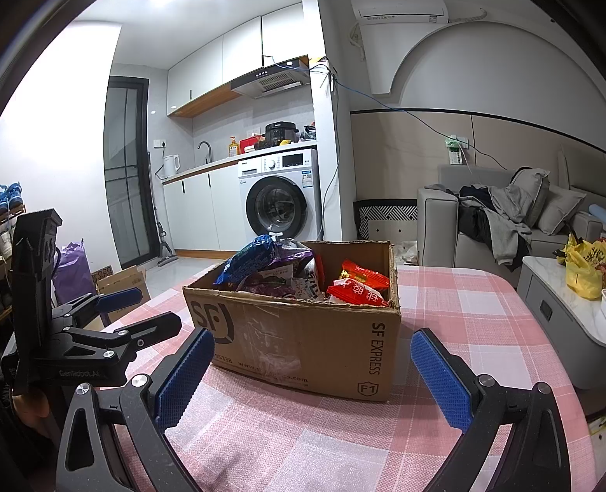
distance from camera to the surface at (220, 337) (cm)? roughly 22.0 cm
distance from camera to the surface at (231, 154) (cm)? roughly 269.5 cm
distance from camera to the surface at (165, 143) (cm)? roughly 264.9 cm
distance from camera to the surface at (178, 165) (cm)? roughly 282.2 cm
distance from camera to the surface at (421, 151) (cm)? roughly 187.4 cm
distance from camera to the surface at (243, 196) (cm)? roughly 198.0 cm
